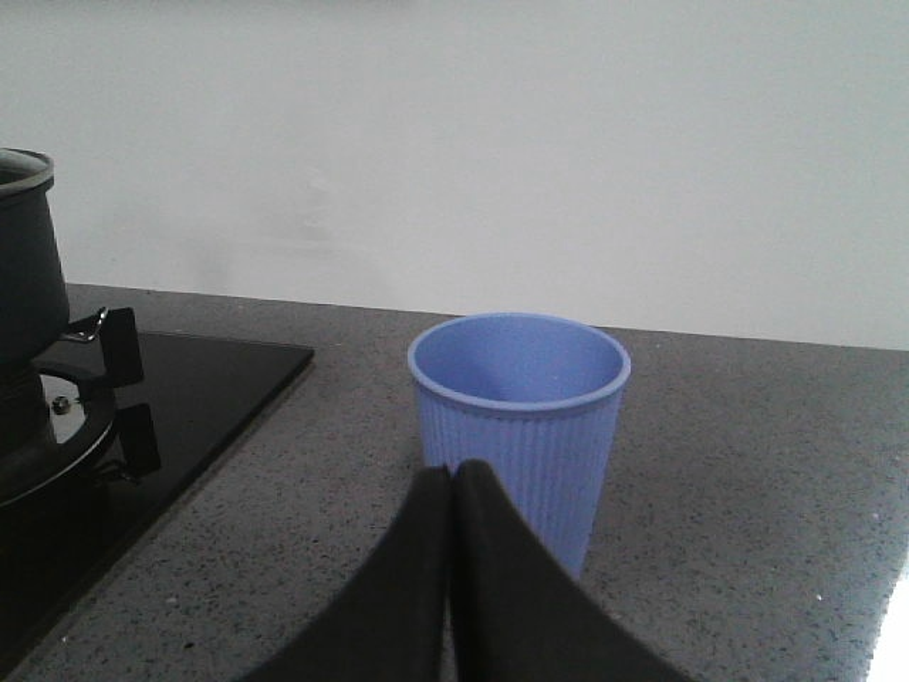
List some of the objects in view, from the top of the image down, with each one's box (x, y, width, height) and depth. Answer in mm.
1. black cooking pot: [0, 149, 70, 225], 342 mm
2. black gas stove: [0, 308, 312, 368], 392 mm
3. blue plastic cup: [408, 313, 223, 265], 297 mm

